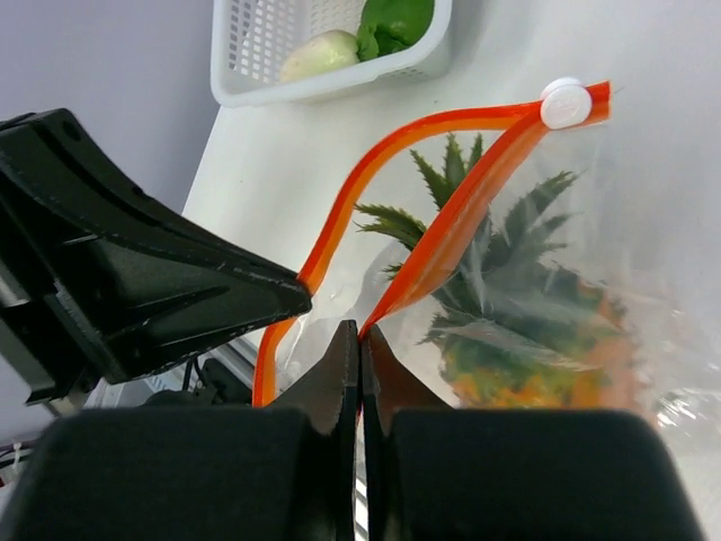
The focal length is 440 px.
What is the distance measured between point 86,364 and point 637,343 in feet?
1.122

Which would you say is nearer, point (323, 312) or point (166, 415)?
point (166, 415)

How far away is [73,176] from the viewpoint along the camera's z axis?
152 mm

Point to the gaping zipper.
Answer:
[461, 210]

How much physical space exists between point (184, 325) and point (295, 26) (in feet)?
1.518

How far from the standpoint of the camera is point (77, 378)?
0.166 metres

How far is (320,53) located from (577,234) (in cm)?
28.6

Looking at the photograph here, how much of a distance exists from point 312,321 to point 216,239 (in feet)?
1.046

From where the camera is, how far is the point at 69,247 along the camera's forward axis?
15.7 cm

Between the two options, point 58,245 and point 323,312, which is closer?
point 58,245

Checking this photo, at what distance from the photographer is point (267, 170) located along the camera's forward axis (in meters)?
0.555

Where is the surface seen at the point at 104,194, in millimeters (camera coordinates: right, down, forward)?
(-97, -30, 163)

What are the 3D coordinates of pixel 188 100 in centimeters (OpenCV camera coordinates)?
(-25.0, -24.7, 62.1)

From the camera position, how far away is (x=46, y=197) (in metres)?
0.138

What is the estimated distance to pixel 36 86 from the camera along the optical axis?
481mm

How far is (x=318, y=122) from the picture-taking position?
20.30 inches

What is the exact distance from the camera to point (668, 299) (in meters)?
0.328

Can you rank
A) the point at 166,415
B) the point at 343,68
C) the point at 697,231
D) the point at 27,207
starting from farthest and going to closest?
the point at 343,68 → the point at 697,231 → the point at 27,207 → the point at 166,415
